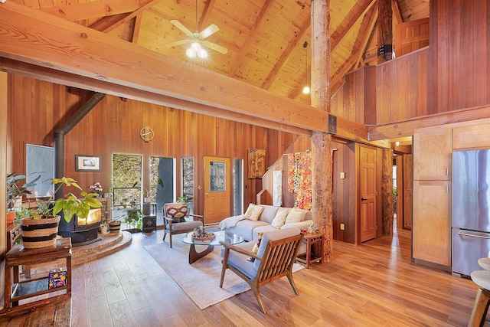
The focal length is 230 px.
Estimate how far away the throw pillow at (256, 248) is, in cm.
275.5
